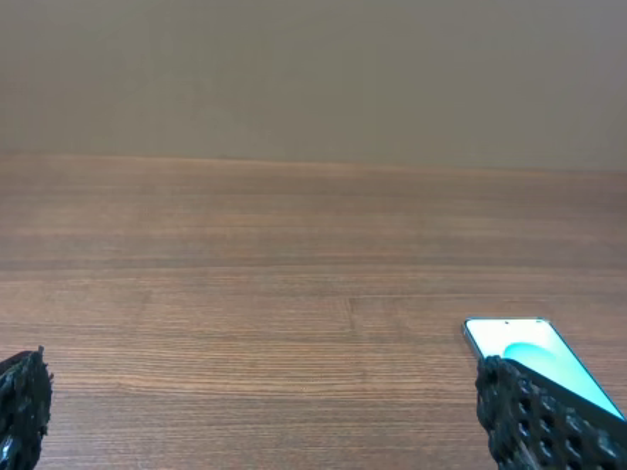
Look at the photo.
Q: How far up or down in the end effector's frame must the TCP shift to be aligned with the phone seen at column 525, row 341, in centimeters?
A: Go 16.1 cm down.
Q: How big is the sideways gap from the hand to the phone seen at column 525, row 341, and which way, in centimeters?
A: 18.8 cm right, roughly.
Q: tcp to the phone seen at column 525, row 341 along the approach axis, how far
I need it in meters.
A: That'd be 0.193 m.
